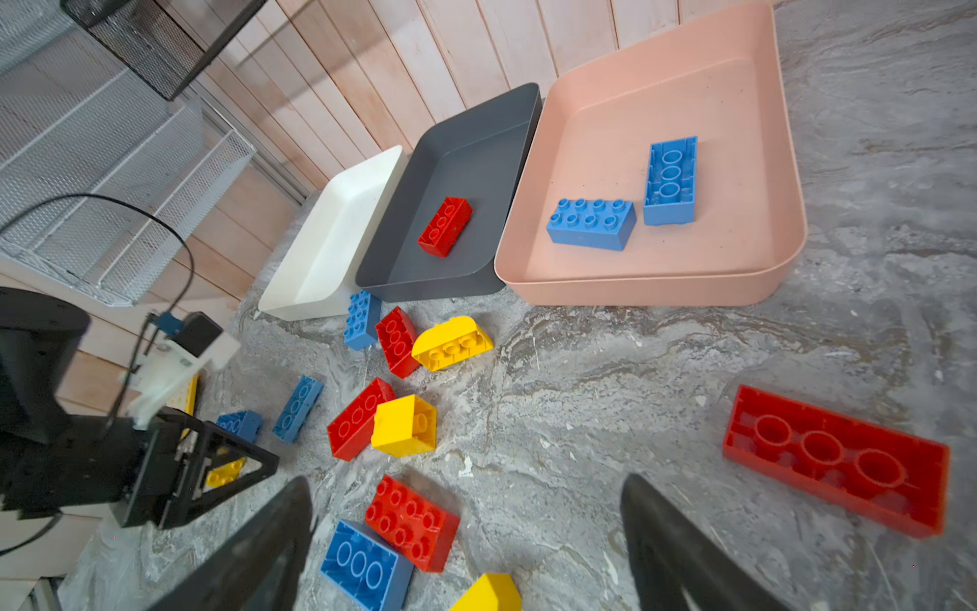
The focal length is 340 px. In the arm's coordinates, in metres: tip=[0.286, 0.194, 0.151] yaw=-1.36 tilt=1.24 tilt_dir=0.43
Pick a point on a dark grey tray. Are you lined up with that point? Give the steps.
Dark grey tray: pixel (466, 162)
Going straight down, the gripper lands at: (593, 549)
Gap right in the image ≈ -0.066 m
Gap up in the image ≈ 0.420 m
Image right, in the arm's axes = (cos(yaw), sin(yaw)) = (cos(-1.36), sin(-1.36)) = (0.209, -0.978)
Image up, in the arm's axes = (-sin(yaw), cos(yaw)) = (0.978, 0.209)
Move = gap right * image right + gap up * image up = -0.066 * (0.209, -0.978) + 0.420 * (0.978, 0.209) = (0.397, 0.152) m
New position = tip + move = (0.286, 0.194) + (0.397, 0.152) = (0.683, 0.346) m
Distance to move = sqrt(0.397^2 + 0.152^2) = 0.425 m
Lined up (within 0.02 m)? 0.425 >= 0.02, so no
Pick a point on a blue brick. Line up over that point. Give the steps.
Blue brick: pixel (364, 567)
Going straight down, the gripper lands at: (593, 549)
Gap right in the image ≈ -0.143 m
Gap up in the image ≈ -0.002 m
Image right, in the arm's axes = (cos(yaw), sin(yaw)) = (cos(-1.36), sin(-1.36)) = (0.209, -0.978)
Image up, in the arm's axes = (-sin(yaw), cos(yaw)) = (0.978, 0.209)
Move = gap right * image right + gap up * image up = -0.143 * (0.209, -0.978) + (-0.002) * (0.978, 0.209) = (-0.032, 0.139) m
New position = tip + move = (0.286, 0.194) + (-0.032, 0.139) = (0.254, 0.333) m
Distance to move = sqrt((-0.032)^2 + 0.139^2) = 0.143 m
Lined up already (within 0.02 m)? 0.143 >= 0.02, so no
